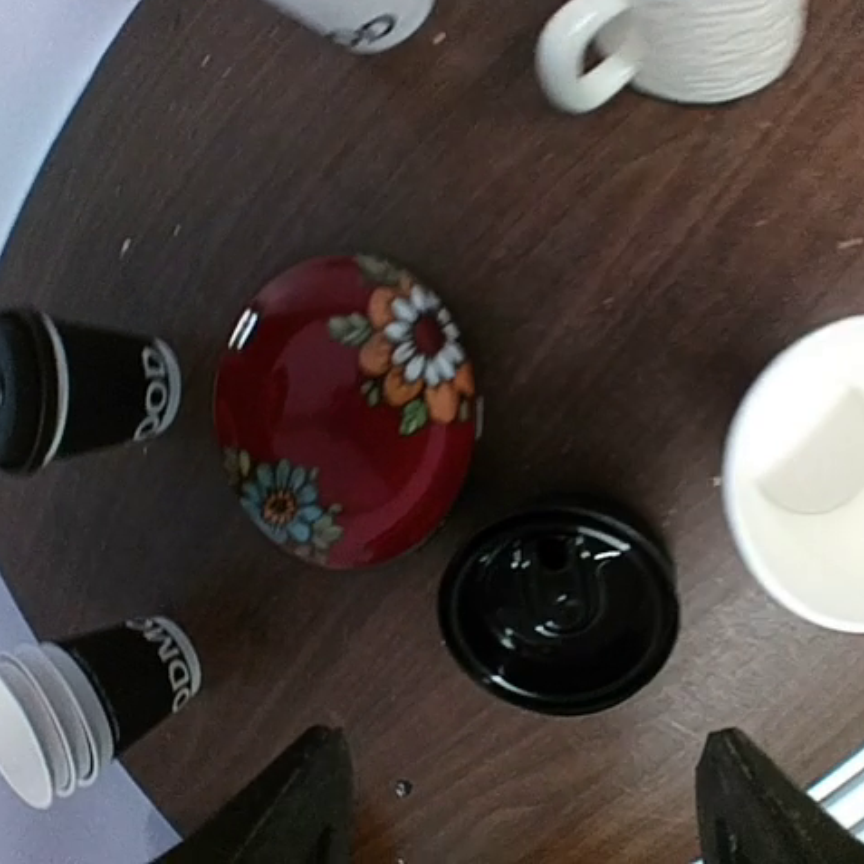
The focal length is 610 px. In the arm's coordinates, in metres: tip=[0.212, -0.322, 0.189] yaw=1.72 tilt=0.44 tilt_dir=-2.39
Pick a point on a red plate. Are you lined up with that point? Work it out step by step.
Red plate: at (345, 408)
Going straight down, the gripper lands at: (617, 572)
Offset right in the picture ≈ -0.141 m
Offset up in the picture ≈ 0.060 m
Picture right, in the arm's axes = (cos(yaw), sin(yaw)) = (cos(1.72), sin(1.72)) = (-0.149, 0.989)
Picture up, in the arm's axes = (-sin(yaw), cos(yaw)) = (-0.989, -0.149)
Move = offset right × picture right + offset up × picture up = -0.141 × (-0.149, 0.989) + 0.060 × (-0.989, -0.149) = (-0.038, -0.148) m
Target = tip + move = (0.212, -0.322) + (-0.038, -0.148) = (0.174, -0.470) m
Distance to move = √((-0.038)² + (-0.148)²) = 0.153 m
Lined up (within 0.02 m)? 0.153 ≥ 0.02, so no
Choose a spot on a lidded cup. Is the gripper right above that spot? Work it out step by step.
Lidded cup: at (60, 386)
Going straight down, the gripper lands at: (617, 572)
Offset right in the picture ≈ -0.258 m
Offset up in the picture ≈ 0.073 m
Picture right, in the arm's axes = (cos(yaw), sin(yaw)) = (cos(1.72), sin(1.72)) = (-0.149, 0.989)
Picture up, in the arm's axes = (-sin(yaw), cos(yaw)) = (-0.989, -0.149)
Move = offset right × picture right + offset up × picture up = -0.258 × (-0.149, 0.989) + 0.073 × (-0.989, -0.149) = (-0.034, -0.266) m
Target = tip + move = (0.212, -0.322) + (-0.034, -0.266) = (0.178, -0.588) m
Distance to move = √((-0.034)² + (-0.266)²) = 0.268 m
Lined up (within 0.02 m)? 0.268 ≥ 0.02, so no
